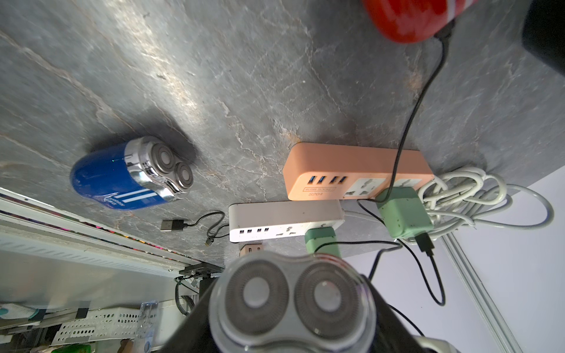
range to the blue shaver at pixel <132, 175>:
13.0 centimetres.
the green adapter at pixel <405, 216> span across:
4.4 centimetres.
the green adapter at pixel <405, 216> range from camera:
19.9 centimetres.
